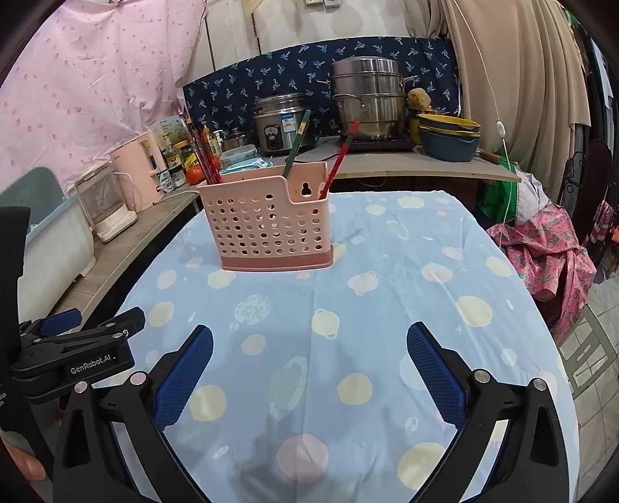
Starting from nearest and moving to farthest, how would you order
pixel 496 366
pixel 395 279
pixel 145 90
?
1. pixel 496 366
2. pixel 395 279
3. pixel 145 90

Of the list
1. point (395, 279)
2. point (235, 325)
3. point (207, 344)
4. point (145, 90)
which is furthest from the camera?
point (145, 90)

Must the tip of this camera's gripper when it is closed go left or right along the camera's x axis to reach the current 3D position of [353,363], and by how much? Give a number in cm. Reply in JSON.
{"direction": "right", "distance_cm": 4.3}

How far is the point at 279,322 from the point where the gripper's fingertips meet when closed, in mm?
167

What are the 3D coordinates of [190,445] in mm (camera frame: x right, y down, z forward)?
(-122, 189, 165)

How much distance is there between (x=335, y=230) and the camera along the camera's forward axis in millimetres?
439

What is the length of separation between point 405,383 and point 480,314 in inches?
5.42

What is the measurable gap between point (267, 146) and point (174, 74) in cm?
74.3

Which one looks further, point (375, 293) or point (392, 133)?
point (392, 133)

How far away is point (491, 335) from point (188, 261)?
49.7cm

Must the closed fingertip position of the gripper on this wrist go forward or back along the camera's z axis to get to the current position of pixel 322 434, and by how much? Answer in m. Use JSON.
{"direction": "forward", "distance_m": 0.046}

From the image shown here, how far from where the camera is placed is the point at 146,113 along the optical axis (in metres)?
0.79

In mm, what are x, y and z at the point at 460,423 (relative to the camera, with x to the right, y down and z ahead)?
(45, 49, 49)

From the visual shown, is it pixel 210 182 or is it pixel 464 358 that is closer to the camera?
pixel 464 358

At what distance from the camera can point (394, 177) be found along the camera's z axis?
0.66 metres

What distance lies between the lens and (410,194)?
1.757 ft

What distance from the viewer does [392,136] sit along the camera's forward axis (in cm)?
76.1

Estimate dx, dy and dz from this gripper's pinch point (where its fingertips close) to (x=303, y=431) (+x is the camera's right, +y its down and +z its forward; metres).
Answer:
(-0.009, 0.121, 0.051)

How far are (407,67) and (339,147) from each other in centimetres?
58.7

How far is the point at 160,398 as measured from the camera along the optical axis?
0.05m

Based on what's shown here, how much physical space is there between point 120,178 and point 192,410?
727 millimetres

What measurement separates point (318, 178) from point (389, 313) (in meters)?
0.21

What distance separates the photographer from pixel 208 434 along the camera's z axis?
7.02 inches

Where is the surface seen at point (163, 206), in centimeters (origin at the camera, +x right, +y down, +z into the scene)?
(-45.1, -16.4, 62.0)

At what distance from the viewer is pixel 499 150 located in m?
0.84

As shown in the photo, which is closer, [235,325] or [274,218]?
[235,325]

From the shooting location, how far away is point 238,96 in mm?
1000
